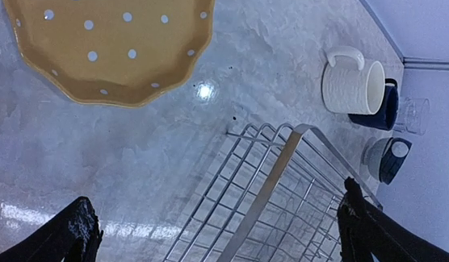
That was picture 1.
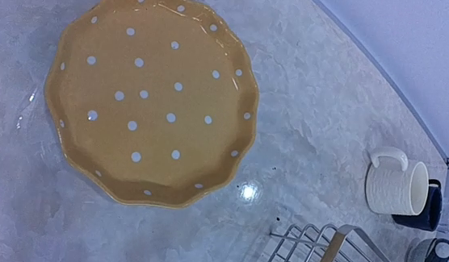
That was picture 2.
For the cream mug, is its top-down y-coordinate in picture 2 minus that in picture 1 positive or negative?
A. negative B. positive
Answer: B
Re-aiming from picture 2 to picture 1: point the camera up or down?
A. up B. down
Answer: B
